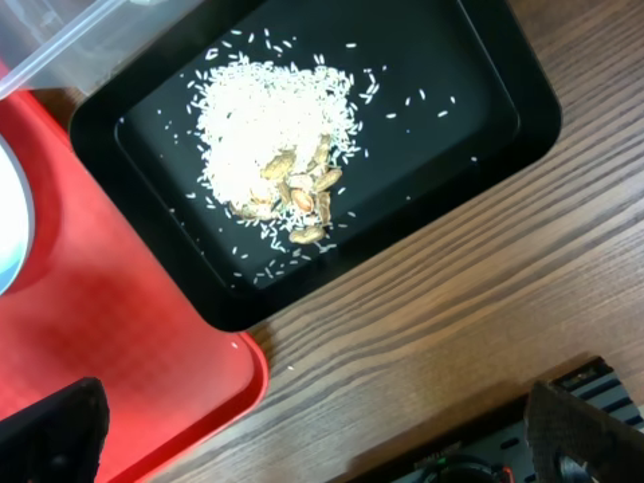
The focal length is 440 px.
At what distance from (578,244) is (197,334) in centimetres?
30.4

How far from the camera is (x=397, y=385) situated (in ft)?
1.201

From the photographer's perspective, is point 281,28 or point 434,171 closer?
point 281,28

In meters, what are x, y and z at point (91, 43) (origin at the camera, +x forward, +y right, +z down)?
(0.226, -0.122, -0.105)

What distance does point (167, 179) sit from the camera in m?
0.323

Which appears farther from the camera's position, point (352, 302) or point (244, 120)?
point (352, 302)

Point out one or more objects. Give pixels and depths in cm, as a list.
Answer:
- red serving tray (145,334): 36.5 cm
- black tray (479,93): 29.1 cm

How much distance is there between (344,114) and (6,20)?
0.778ft

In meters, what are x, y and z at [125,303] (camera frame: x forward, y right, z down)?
(0.357, -0.163, 0.052)

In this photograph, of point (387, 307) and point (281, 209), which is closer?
point (281, 209)

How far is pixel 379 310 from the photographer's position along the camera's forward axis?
1.137 feet

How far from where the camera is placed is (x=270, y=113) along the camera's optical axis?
30.1 cm

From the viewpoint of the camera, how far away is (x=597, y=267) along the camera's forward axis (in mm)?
324

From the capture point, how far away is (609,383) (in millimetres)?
337

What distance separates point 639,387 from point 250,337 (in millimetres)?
316

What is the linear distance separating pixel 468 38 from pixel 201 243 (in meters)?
0.237

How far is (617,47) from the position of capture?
10.98 inches

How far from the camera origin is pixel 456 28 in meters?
0.280
